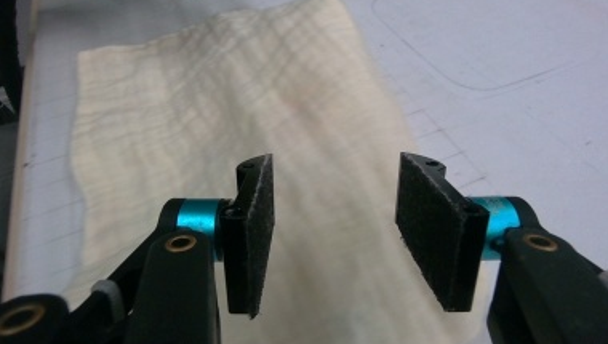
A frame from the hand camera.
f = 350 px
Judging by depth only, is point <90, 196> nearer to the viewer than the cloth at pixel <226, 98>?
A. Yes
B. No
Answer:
A. Yes
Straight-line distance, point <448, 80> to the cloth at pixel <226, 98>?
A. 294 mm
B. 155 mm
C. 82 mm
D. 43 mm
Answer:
B. 155 mm
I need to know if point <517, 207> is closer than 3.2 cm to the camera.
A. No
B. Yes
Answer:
A. No
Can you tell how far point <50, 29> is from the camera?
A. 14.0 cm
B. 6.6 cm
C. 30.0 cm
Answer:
C. 30.0 cm
